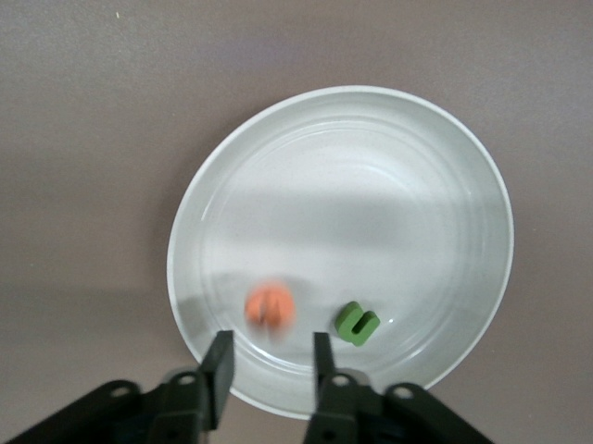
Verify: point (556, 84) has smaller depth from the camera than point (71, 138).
no
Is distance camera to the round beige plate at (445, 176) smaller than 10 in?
yes
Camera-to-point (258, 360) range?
Roughly 8.9 in.
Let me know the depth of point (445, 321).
Close to 9.2 in.
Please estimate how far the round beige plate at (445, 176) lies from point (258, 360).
Roughly 6.3 in.
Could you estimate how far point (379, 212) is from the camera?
Around 8.4 in.
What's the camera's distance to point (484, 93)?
About 8.3 in.
